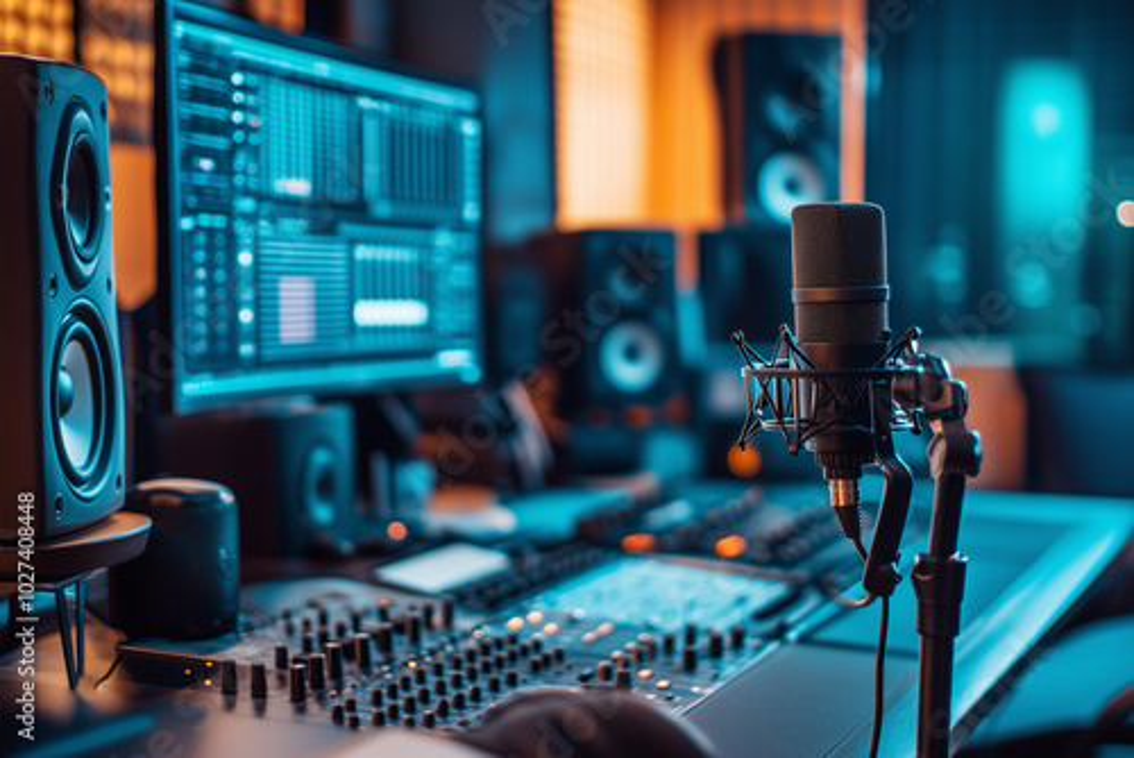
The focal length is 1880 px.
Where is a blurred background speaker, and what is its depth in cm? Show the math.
Location: (608, 341)
Edge pixels: (608, 230), (608, 470)
Size in pixels = 470 - 230 = 240 px
Actual size ~ 30.5 cm
Depth = focal length * actual size / size in pixels = 1880 * 30.5 / 240 = 238.9 cm
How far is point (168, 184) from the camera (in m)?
1.67
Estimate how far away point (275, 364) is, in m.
1.82
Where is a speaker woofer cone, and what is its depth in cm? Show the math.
Location: (82, 400)
Edge pixels: (80, 302), (87, 498)
Size in pixels = sqrt((87 - 80)**2 + (498 - 302)**2) = 196 px
Actual size ~ 14.4 cm
Depth = focal length * actual size / size in pixels = 1880 * 14.4 / 196 = 138.1 cm
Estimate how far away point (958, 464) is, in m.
1.23
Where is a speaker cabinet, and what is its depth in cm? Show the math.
Location: (273, 470)
Edge pixels: (162, 423), (352, 507)
Size in pixels = sqrt((352 - 162)**2 + (507 - 423)**2) = 208 px
Actual size ~ 20.4 cm
Depth = focal length * actual size / size in pixels = 1880 * 20.4 / 208 = 184.4 cm
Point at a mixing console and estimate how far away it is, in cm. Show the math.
Location: (470, 652)
Edge pixels: (123, 672), (797, 598)
Size in pixels = sqrt((797 - 123)**2 + (672 - 598)**2) = 678 px
Actual size ~ 52.8 cm
Depth = focal length * actual size / size in pixels = 1880 * 52.8 / 678 = 146.4 cm
